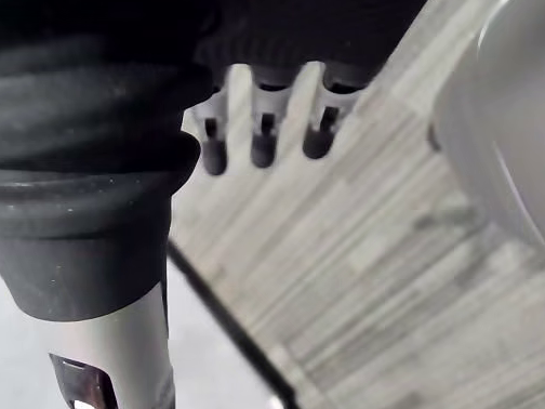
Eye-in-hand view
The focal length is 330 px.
Depth estimate for the spot at pixel (113, 203), please. In inches, please. -> I'd estimate 2.1 in.
Depth estimate for the spot at pixel (368, 288), please. In inches, please. -> I'd estimate 23.8 in.
Depth estimate for the spot at pixel (54, 325), please. In inches, please. -> I'd estimate 2.3 in.
Depth estimate for the spot at pixel (328, 259), please. In inches, please. -> I'd estimate 24.8 in.
Depth estimate for the spot at pixel (357, 240), please. In inches, please. -> I'd estimate 23.8 in.
Depth estimate for the spot at pixel (280, 168), please. In inches, please. -> I'd estimate 25.7 in.
Tell me the distance between the camera and the spot at pixel (431, 185). In inches, please. -> 21.6 in, roughly.
